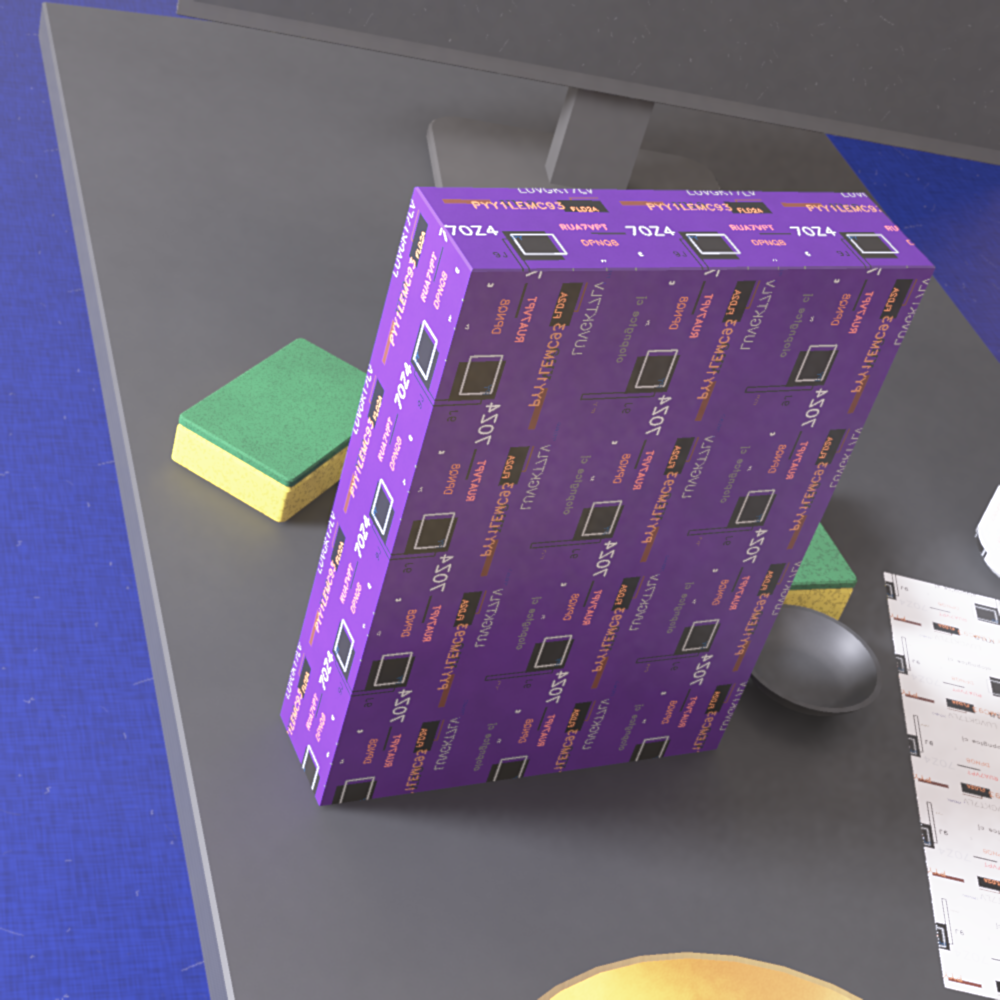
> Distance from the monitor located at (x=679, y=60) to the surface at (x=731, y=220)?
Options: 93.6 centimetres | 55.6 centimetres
55.6 centimetres
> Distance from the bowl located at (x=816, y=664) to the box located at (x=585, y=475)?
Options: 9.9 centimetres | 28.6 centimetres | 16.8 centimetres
28.6 centimetres
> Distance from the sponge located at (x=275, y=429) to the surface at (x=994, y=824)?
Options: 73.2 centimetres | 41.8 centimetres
41.8 centimetres
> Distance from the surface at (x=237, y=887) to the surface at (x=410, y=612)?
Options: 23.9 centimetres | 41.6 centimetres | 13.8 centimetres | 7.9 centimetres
13.8 centimetres
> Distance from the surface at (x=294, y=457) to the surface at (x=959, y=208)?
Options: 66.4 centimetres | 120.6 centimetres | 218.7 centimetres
218.7 centimetres
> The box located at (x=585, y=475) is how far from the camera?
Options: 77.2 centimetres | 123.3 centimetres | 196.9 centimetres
77.2 centimetres
